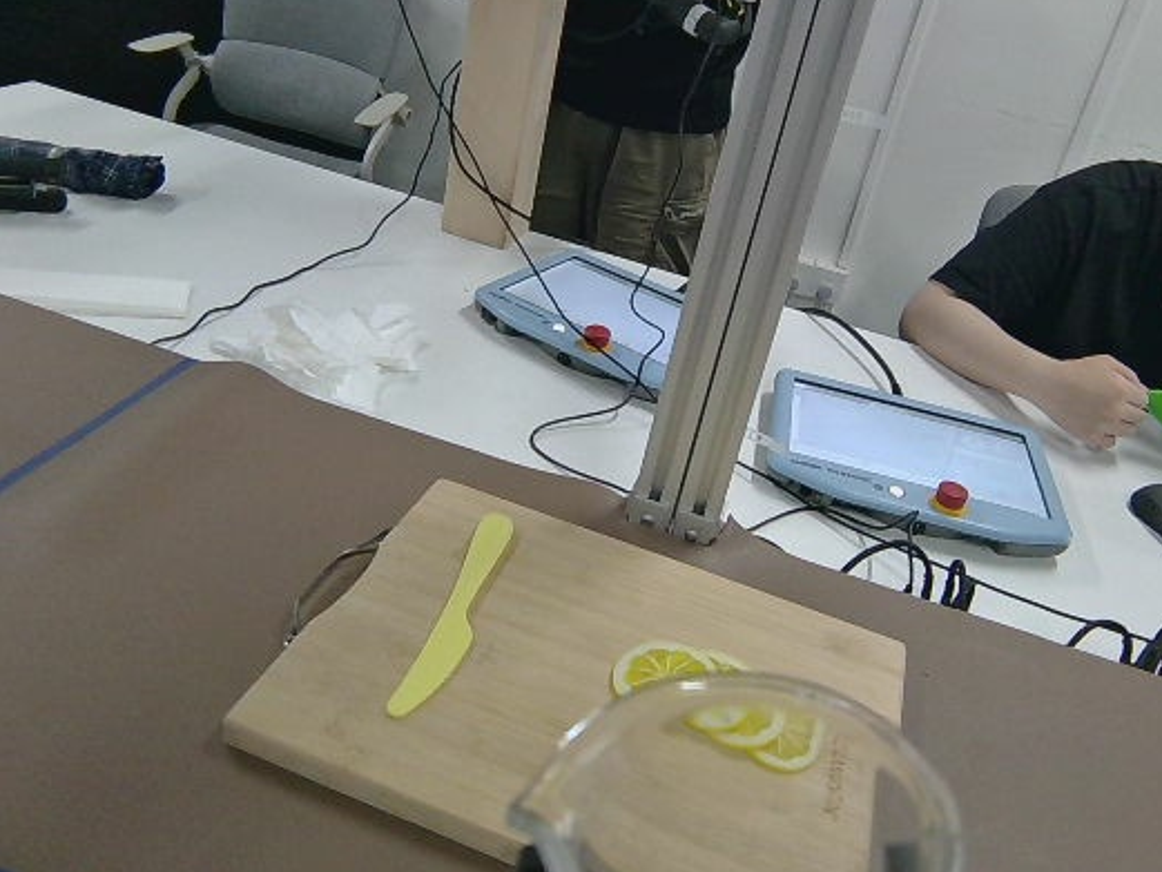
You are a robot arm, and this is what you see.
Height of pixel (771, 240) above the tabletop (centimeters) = 23.7
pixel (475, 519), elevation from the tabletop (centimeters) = 2.0
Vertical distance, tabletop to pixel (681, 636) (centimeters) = 1.9
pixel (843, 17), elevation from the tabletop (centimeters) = 37.2
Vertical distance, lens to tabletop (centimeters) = 43.6
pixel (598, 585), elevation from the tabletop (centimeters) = 2.0
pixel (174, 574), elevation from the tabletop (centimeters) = 0.0
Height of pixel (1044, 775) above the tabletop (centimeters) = 0.0
